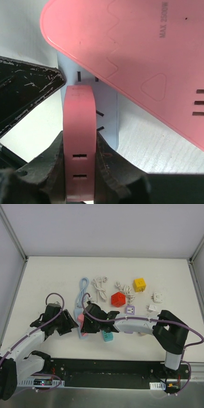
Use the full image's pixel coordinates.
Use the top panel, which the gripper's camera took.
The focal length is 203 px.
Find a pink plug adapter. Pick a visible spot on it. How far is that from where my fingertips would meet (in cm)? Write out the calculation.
Where the fingertips would meet: at (81, 132), depth ≈ 14.9 cm
Pink plug adapter: at (79, 127), depth ≈ 10.2 cm
Ahead = object depth − fingertip depth = 10.2 − 14.9 = -4.7 cm
Right of the fingertips ≈ -0.1 cm
Down from the fingertips ≈ -0.8 cm
Straight-line distance = √(ahead² + right² + down²) = √((-4.7)² + (-0.1)² + (-0.8)²) = 4.8 cm
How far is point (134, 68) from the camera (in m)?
0.10
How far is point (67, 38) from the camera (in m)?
0.11
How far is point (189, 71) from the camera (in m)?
0.09
